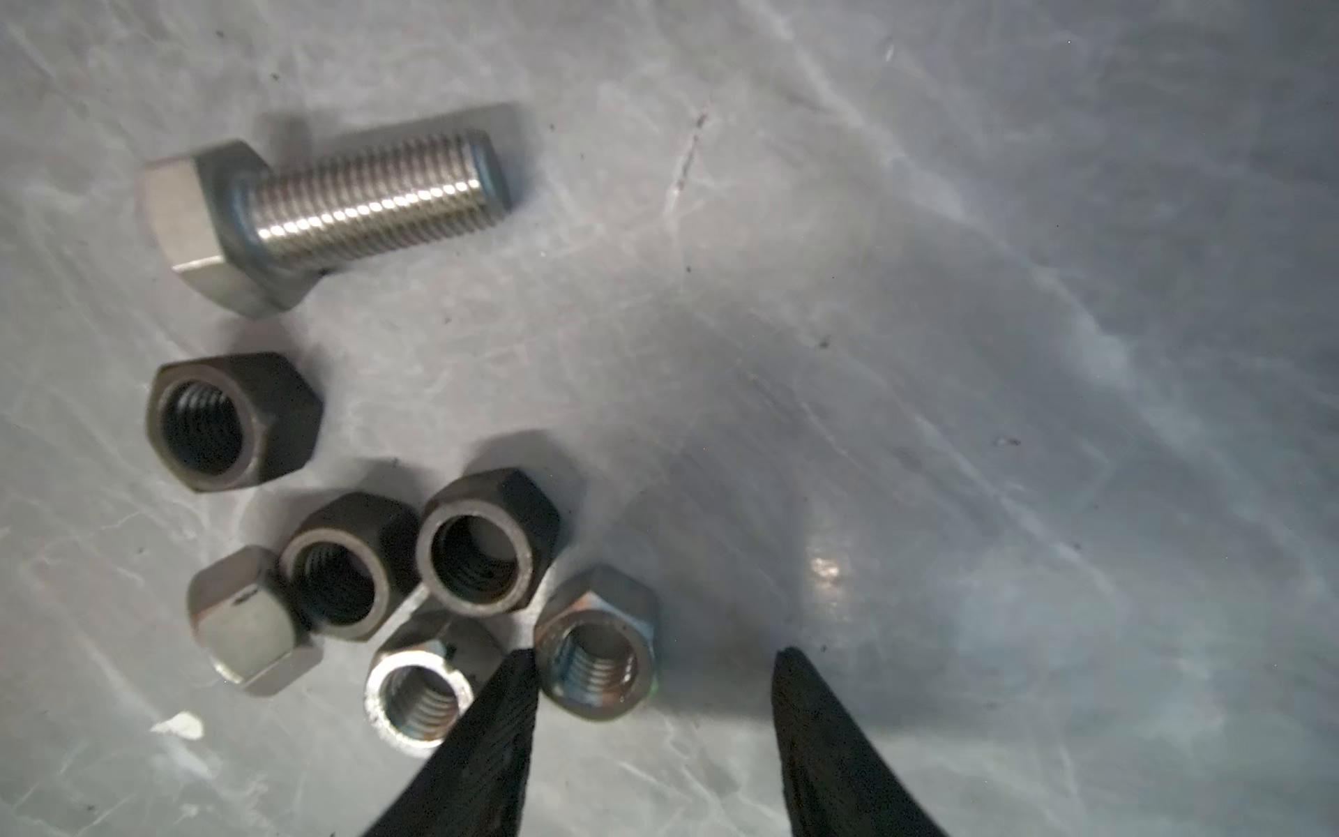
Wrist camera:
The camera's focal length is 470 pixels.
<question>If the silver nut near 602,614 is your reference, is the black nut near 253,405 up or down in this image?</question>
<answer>up</answer>
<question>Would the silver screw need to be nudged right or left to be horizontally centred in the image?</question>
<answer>right</answer>
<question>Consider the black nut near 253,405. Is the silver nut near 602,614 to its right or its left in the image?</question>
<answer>right</answer>
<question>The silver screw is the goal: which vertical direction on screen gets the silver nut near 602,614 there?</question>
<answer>up</answer>
